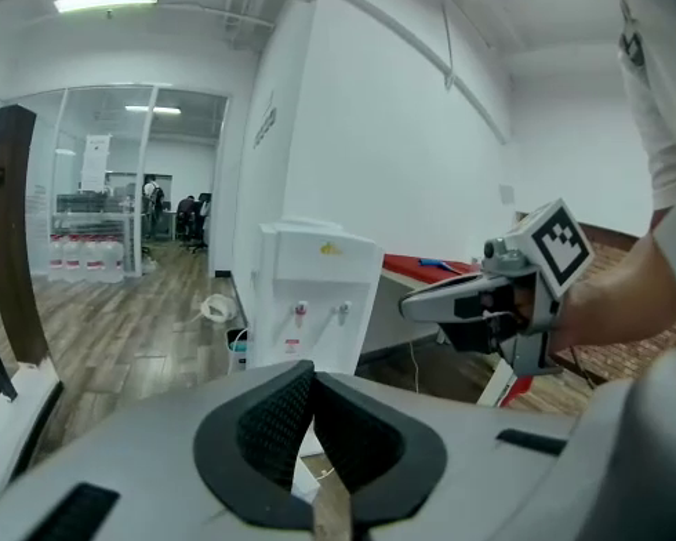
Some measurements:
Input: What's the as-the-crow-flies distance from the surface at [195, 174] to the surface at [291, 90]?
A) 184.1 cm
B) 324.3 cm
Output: B
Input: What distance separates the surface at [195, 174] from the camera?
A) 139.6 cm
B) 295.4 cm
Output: B
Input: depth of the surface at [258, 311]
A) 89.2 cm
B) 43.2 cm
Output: B
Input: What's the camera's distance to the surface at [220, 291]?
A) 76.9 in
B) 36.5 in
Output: A
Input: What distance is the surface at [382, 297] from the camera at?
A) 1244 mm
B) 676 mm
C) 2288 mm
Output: A
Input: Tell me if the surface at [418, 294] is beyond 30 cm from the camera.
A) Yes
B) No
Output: B
